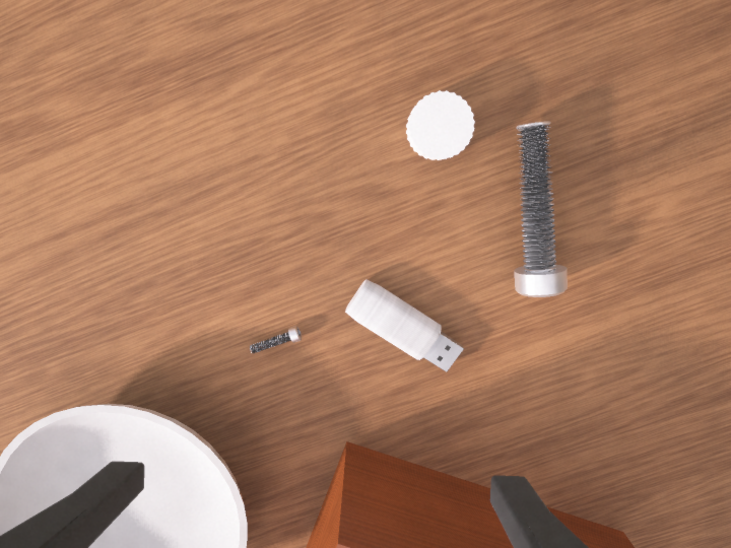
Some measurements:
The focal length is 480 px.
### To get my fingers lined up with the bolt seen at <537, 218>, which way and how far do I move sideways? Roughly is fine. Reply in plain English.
That's 3 inches to the right.

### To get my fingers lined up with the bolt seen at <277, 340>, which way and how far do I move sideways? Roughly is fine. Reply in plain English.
That's 1 inch to the left.

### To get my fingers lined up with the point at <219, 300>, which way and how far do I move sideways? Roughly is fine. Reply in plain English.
That's 2 inches to the left.

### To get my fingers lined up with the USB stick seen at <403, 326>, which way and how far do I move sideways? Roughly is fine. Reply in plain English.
That's 1 inch to the right.

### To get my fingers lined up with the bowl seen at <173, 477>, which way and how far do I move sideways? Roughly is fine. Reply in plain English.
That's 3 inches to the left.

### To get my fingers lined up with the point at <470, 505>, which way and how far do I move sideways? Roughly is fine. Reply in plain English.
That's 2 inches to the right.

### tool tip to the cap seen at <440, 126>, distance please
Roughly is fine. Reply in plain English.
Approximately 5 inches.

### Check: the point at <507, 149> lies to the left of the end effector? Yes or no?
no

